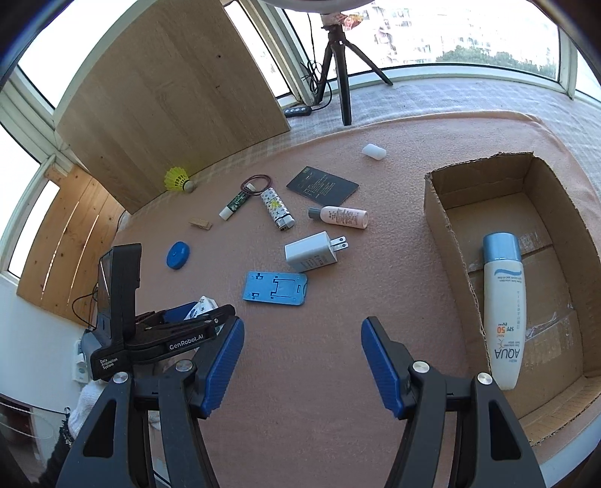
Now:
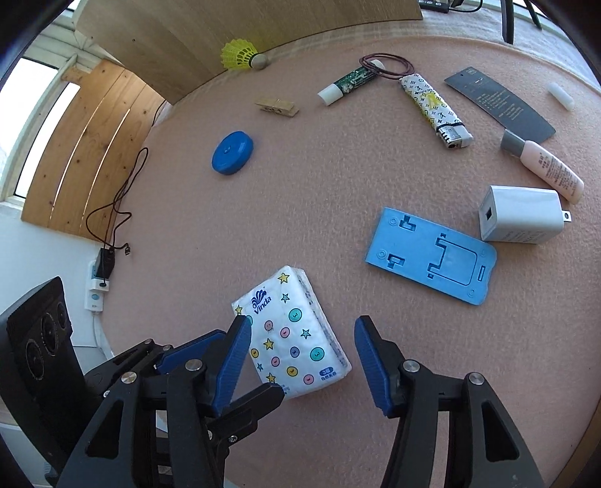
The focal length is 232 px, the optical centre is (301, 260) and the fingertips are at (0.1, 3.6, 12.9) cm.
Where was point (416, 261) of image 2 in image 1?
[264, 293]
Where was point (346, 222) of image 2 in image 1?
[235, 283]
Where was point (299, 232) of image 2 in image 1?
[215, 294]
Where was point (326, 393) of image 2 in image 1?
[237, 375]
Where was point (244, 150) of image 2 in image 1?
[184, 253]
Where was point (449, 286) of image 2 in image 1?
[282, 300]
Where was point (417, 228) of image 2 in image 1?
[264, 277]
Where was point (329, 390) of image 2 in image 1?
[238, 372]
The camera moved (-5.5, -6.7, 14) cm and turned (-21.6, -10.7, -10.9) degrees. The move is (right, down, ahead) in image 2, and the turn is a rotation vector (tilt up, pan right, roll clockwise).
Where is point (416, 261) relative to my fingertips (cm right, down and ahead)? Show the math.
Same point in image 1: (264, 293)
Lens distortion: too large to triangulate
Depth by eye ≈ 12.1 cm
Right of the camera ≈ 6.5 cm
Down from the camera ≈ 0.1 cm
Offset = (right, down, depth) - fingertips = (6.5, 0.1, 12.1) - (0.1, 3.6, 12.9) = (6.4, -3.5, -0.8) cm
Between the fingers? no
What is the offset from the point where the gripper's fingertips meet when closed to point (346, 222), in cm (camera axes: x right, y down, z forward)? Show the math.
Same point in image 1: (235, 283)
Lens distortion: too large to triangulate
Depth by eye ≈ 15.2 cm
Right of the camera = (x - centre x) × depth / focal length = (346 - 301) × 15.2 / 232 = 2.9 cm
Down from the camera = (y - centre y) × depth / focal length = (222 - 260) × 15.2 / 232 = -2.5 cm
Offset = (right, down, depth) - fingertips = (2.9, -2.5, 15.2) - (0.1, 3.6, 12.9) = (2.8, -6.1, 2.3) cm
Between the fingers? no
